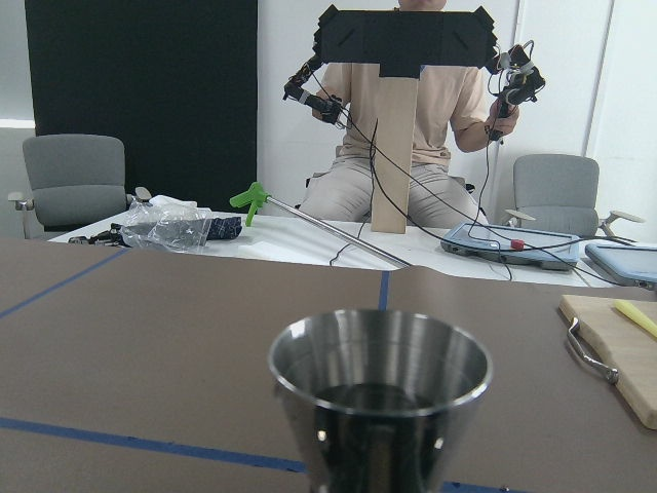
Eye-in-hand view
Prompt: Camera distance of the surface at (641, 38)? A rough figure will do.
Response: about 2.24 metres

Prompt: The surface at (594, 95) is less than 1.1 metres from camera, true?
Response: nope

